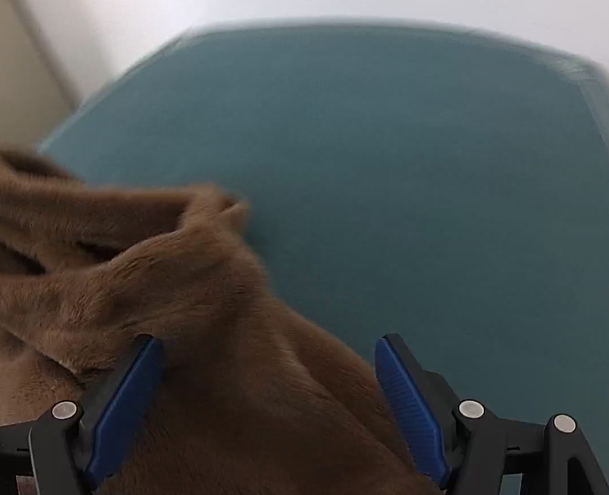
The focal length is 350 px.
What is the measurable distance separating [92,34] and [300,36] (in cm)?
60.1

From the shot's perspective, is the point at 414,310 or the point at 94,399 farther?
the point at 414,310

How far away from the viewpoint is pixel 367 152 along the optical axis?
1.025 ft

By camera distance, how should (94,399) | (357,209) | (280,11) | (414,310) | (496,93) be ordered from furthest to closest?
(280,11) > (496,93) > (357,209) > (414,310) > (94,399)

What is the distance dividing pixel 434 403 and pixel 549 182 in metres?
0.28

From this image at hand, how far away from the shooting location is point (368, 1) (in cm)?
42.9

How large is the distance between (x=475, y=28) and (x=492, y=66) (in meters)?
0.07

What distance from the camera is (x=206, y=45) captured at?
0.57 meters

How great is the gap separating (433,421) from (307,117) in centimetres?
33.9

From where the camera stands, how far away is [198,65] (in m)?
0.51

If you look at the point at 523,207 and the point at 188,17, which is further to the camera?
the point at 188,17

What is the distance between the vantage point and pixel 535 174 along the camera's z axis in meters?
0.27

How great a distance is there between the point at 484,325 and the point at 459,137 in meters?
0.19

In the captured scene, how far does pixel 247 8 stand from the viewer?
508mm

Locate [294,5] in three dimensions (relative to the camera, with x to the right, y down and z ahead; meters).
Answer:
(-0.005, -0.393, 0.478)

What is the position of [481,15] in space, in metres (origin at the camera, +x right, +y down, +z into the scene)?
(0.259, -0.319, 0.368)

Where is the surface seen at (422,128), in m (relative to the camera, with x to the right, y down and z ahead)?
(0.120, -0.116, 0.323)

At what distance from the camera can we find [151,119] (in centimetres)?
42.3

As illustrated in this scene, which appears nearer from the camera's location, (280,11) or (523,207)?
(523,207)

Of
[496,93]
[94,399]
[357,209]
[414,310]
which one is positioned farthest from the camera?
[496,93]

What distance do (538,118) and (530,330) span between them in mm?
262

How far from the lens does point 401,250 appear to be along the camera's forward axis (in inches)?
9.52

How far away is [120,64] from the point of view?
73.0 centimetres
